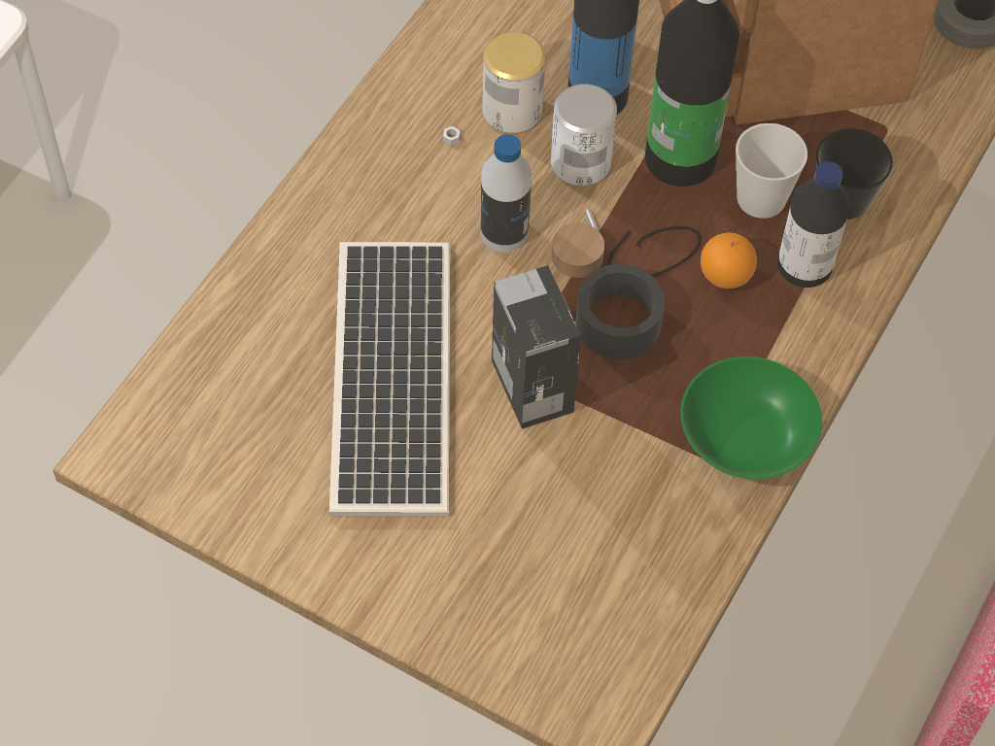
[request] Which one is less deep in the scene, the cup at pixel [857, 164] or point [902, 483]?
[reply] The cup at pixel [857, 164] is the nearer one.
[request] Taking depth into account, what's the distance between the cup at pixel [857, 164] and the can at pixel [583, 134]?
[reply] Best guess: 0.34 m.
[request] Looking at this photo, what's the depth of the can at pixel [583, 134]?
[reply] I'd say 2.36 m.
[request] What is the distance between the camera and the keyboard at pixel [392, 381]?
[reply] 2.29 m.
[request] i need the depth for point [452, 9]
[reply] I'd say 2.60 m.
